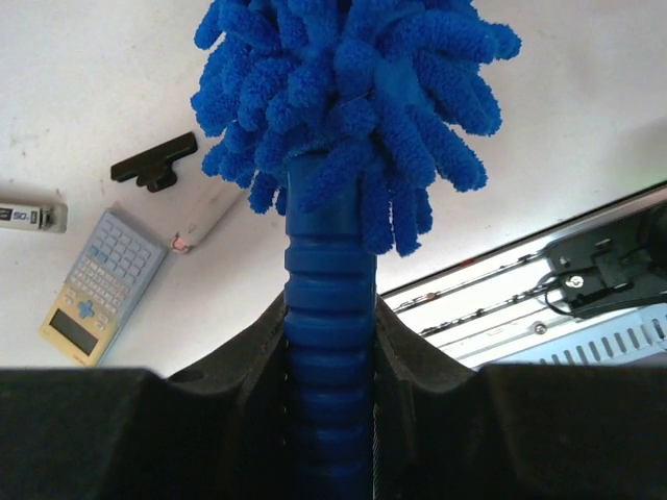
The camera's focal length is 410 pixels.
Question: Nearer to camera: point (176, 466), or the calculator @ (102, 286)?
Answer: point (176, 466)

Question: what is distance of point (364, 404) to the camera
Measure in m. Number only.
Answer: 0.11

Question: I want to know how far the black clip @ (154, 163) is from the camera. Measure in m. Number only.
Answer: 0.42

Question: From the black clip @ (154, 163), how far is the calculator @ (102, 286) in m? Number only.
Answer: 0.14

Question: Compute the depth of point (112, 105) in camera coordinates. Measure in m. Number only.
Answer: 0.44

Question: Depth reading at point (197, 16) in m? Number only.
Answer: 0.42

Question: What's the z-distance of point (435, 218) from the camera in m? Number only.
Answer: 0.38

